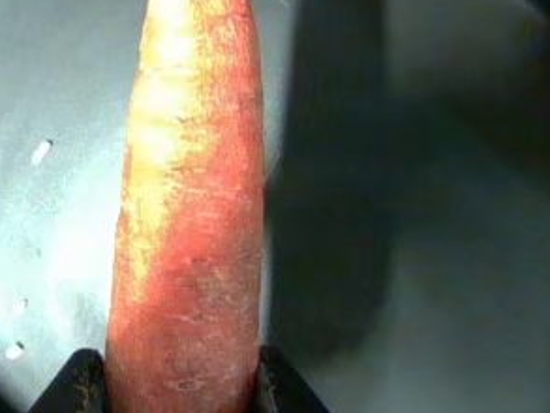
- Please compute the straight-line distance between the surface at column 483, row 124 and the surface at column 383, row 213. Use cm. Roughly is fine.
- About 3 cm, straight-line.
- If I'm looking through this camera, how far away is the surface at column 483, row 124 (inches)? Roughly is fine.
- It's about 5 in away.
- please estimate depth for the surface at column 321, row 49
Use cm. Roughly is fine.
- The depth is 14 cm.
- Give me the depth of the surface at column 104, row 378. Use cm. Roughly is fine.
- Roughly 8 cm.
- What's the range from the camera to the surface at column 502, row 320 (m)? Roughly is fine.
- The surface at column 502, row 320 sits about 0.15 m away.
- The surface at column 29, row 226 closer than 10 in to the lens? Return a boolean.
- True
